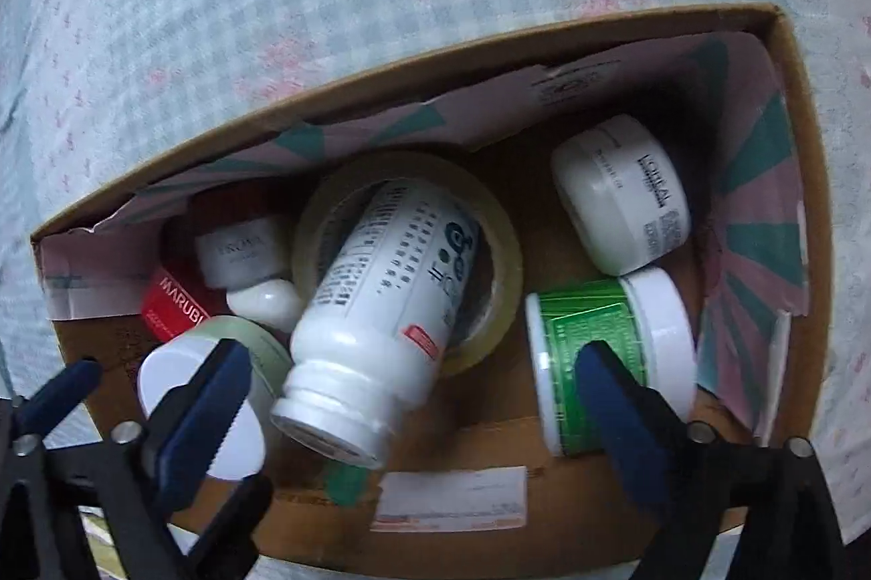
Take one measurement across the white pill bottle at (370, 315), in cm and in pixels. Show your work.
Real size ~ 4.7 cm
Opposite edges: (317, 288), (443, 352)
Size in the image = sqrt((443 - 317)**2 + (352 - 288)**2) = 141 px
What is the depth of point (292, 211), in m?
0.178
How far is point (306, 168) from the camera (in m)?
0.158
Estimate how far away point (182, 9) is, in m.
0.198
